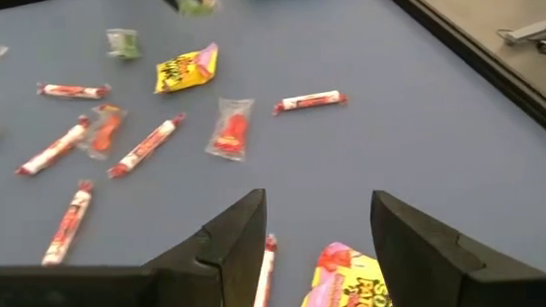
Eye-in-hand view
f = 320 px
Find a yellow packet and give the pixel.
353,288
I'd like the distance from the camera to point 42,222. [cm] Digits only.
29.2
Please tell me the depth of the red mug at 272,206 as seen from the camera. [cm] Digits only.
No red mug in this image.
